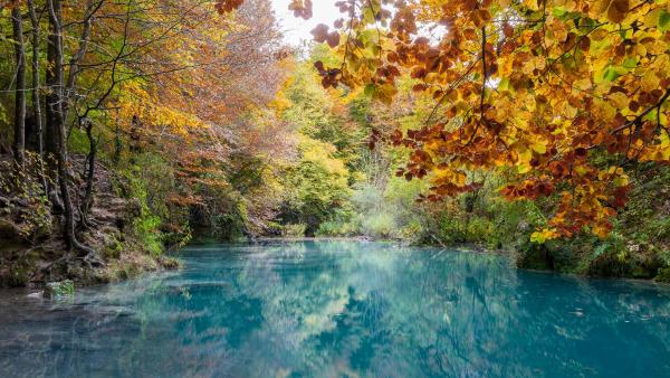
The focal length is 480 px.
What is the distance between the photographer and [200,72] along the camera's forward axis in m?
8.01

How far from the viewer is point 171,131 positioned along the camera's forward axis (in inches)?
407

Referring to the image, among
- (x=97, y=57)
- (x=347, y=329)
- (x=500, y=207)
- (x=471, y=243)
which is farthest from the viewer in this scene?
(x=471, y=243)

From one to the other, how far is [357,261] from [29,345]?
31.1 ft

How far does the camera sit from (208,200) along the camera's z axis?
1488cm

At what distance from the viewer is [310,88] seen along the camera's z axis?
24.8m

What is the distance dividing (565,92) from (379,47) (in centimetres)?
82

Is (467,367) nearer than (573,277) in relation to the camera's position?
Yes

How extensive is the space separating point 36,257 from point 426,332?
5.26 m

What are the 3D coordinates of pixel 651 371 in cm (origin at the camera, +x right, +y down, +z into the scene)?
(250, 144, 381)

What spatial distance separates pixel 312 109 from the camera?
24891 mm

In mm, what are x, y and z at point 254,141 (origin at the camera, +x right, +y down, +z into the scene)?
(-2398, -1406, 14328)

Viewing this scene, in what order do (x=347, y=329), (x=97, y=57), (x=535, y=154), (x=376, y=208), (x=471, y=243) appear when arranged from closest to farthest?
(x=535, y=154) → (x=347, y=329) → (x=97, y=57) → (x=471, y=243) → (x=376, y=208)

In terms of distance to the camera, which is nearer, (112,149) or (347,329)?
(347,329)

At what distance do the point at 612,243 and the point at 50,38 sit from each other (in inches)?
368

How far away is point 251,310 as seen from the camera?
6160 millimetres

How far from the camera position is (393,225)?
2066cm

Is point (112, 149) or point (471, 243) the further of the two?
point (471, 243)

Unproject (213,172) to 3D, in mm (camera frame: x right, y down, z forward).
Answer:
(-3356, -448, 13398)

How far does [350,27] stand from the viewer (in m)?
1.65

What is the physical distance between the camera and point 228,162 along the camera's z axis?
43.7 ft

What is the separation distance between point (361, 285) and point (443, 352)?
13.5 feet

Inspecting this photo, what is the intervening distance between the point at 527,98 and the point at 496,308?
531 centimetres
